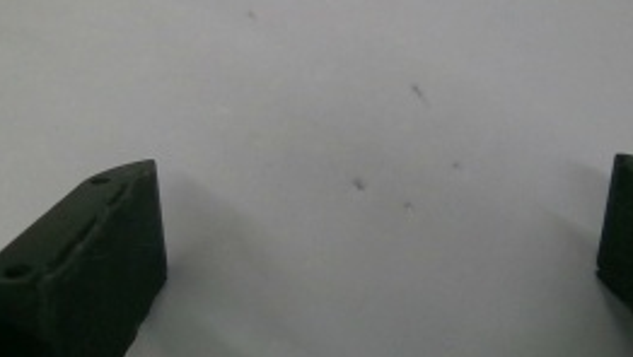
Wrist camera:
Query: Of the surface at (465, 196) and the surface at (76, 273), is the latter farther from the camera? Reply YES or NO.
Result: NO
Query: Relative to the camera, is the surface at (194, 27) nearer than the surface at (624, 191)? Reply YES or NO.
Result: NO
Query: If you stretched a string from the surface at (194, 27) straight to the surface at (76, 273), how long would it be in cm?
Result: about 8.2 cm
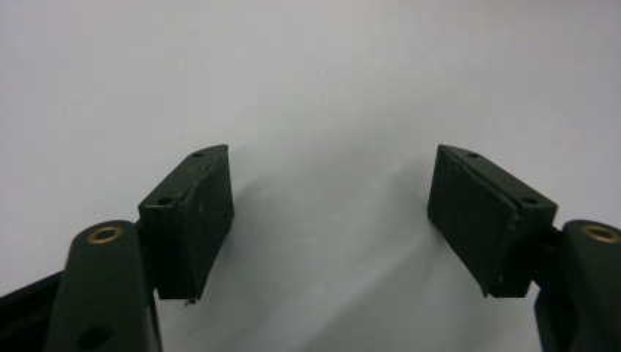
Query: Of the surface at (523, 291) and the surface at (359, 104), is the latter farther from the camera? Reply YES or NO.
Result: YES
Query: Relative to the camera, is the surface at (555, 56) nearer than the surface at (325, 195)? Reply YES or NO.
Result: NO
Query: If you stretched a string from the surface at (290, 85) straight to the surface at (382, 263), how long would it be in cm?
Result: about 8.1 cm
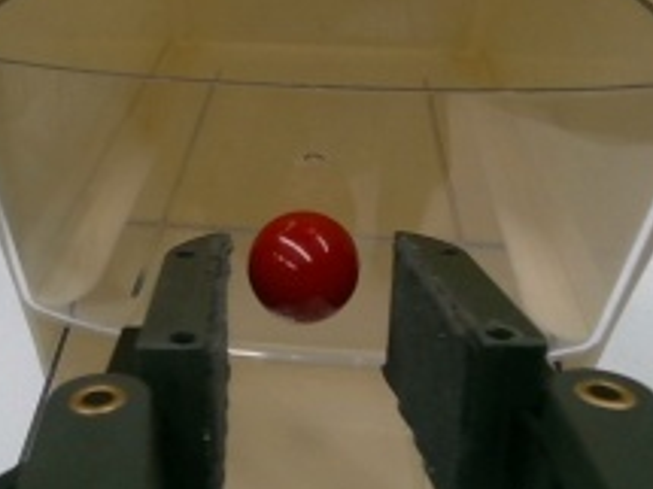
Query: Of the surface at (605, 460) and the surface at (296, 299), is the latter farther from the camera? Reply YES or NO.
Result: YES
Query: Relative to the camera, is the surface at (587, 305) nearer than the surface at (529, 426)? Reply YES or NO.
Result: NO
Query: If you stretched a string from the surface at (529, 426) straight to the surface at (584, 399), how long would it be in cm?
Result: about 0.7 cm
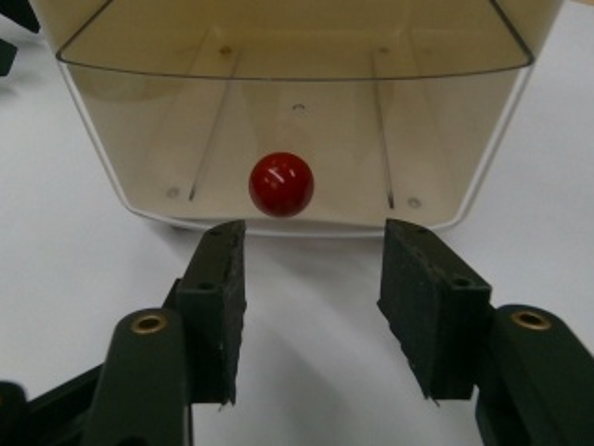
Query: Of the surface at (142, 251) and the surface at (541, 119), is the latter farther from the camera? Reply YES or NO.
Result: YES
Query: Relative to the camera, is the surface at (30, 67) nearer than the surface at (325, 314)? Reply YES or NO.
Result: NO
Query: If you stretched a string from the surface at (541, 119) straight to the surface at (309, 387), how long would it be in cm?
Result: about 19.2 cm
